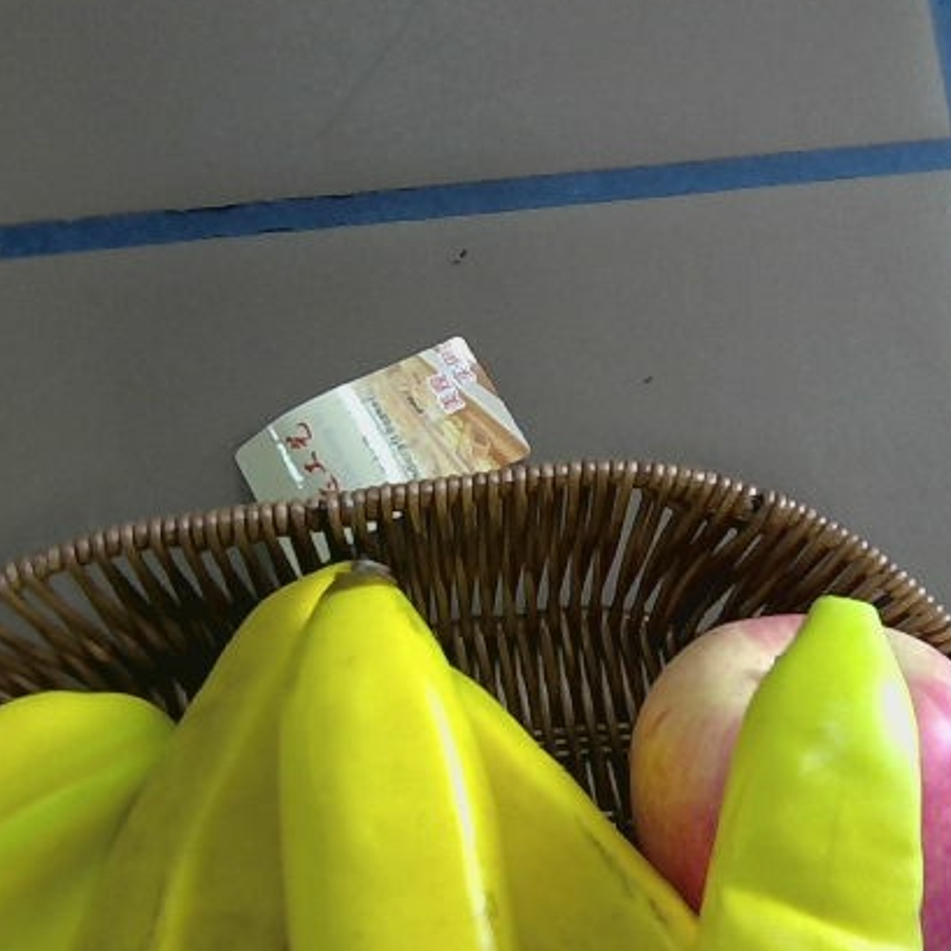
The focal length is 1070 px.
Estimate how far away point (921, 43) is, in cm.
33.3
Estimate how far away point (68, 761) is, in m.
0.233
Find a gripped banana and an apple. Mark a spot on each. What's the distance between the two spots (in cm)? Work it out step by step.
Gripped banana: pixel (401, 907), depth ≈ 18.2 cm
Apple: pixel (696, 703), depth ≈ 23.0 cm
Gap in the image plane ≈ 6.1 cm
Depth gap = 23.0 − 18.2 = 4.8 cm
Total distance = √(gap in the image plane² + depth gap²) = √(6.1² + 4.8²) = 7.8 cm
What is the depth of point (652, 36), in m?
0.326
